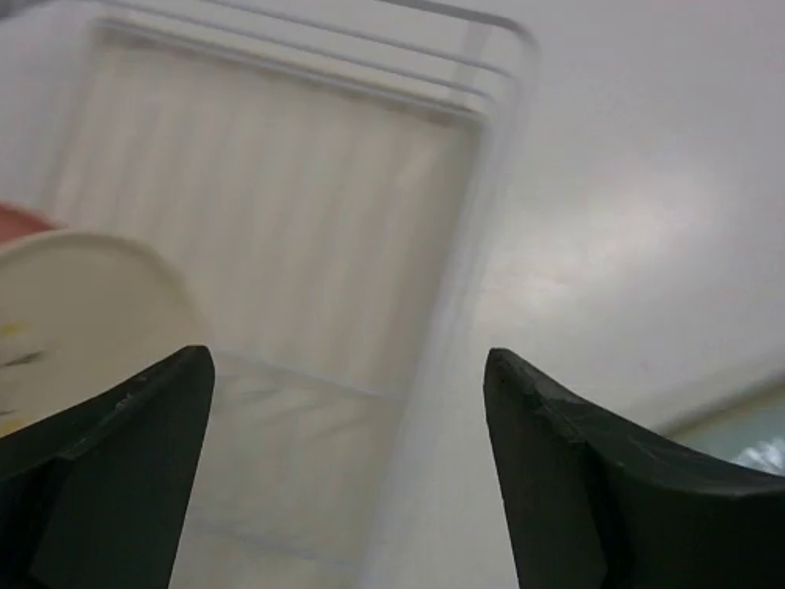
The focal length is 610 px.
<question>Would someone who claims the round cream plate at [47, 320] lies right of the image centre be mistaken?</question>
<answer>Yes</answer>
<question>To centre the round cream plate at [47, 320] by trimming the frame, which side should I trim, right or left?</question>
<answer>Right</answer>
